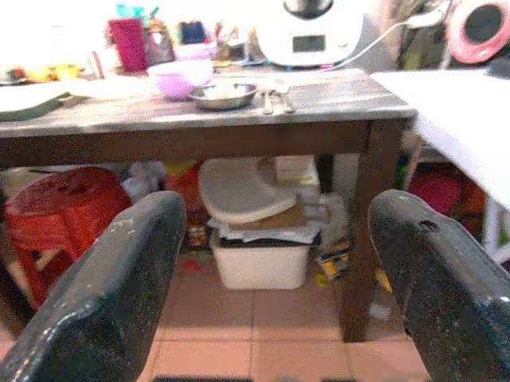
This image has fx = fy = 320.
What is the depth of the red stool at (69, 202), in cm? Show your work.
Physical size ≈ 33.2 cm
Edges: (19, 258), (101, 167)
Size in the image = √((101 - 19)² + (258 - 167)²) = 122 px
Depth = focal length · physical size / size in the image = 320 · 33.2 / 122 = 87.1 cm
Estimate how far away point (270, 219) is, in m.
1.026
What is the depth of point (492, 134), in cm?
42.9
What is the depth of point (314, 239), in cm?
100.2
